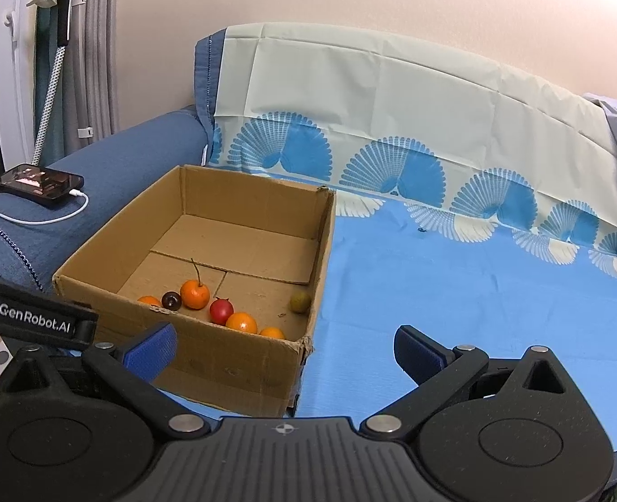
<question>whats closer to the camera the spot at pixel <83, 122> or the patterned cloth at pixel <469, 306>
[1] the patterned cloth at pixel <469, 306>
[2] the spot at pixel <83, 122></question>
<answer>[1]</answer>
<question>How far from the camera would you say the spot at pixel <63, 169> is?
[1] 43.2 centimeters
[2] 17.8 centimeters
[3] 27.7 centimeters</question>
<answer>[1]</answer>
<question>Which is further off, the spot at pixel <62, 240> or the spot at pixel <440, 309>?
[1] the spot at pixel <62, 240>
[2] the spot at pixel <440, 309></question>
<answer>[2]</answer>
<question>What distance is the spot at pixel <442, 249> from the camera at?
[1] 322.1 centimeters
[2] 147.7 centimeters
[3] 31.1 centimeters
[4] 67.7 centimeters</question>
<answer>[4]</answer>
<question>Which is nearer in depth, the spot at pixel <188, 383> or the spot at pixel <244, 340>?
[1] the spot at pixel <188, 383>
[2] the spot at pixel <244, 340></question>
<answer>[2]</answer>
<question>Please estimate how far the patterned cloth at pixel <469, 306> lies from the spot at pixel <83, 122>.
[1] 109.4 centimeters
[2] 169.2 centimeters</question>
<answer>[1]</answer>
